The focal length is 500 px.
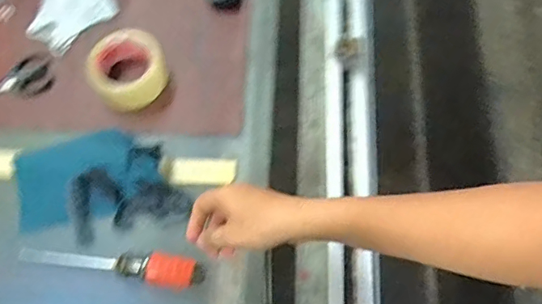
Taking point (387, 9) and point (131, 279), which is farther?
point (387, 9)

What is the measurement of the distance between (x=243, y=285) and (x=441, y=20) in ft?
4.359

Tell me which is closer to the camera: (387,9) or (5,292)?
(5,292)

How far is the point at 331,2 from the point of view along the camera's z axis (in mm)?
747

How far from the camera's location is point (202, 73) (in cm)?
72.7

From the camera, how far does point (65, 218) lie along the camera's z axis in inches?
24.82

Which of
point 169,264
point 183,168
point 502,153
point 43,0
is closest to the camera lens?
point 169,264

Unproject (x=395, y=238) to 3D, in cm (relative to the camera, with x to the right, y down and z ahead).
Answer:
(10.7, 7.5, 43.5)

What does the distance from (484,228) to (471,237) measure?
0.043ft

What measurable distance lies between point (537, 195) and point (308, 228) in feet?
0.615

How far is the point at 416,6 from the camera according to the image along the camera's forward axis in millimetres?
1647

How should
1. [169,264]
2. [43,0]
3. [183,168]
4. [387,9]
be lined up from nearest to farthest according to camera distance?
[169,264] < [183,168] < [43,0] < [387,9]

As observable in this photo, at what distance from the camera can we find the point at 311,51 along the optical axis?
741 mm

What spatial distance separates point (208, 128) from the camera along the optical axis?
0.704m

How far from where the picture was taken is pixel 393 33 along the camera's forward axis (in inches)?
66.16

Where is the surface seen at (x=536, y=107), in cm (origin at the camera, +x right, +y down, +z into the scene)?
(82.7, -13.7, 156.4)

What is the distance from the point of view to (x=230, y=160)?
67.8 centimetres

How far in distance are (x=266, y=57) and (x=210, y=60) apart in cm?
8.2

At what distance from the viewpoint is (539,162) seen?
1456mm

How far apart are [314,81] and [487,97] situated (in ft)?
3.825

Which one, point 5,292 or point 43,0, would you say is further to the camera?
point 43,0

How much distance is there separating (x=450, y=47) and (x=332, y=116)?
116.4cm

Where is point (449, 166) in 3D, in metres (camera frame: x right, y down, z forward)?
(0.532, 0.045, 1.497)
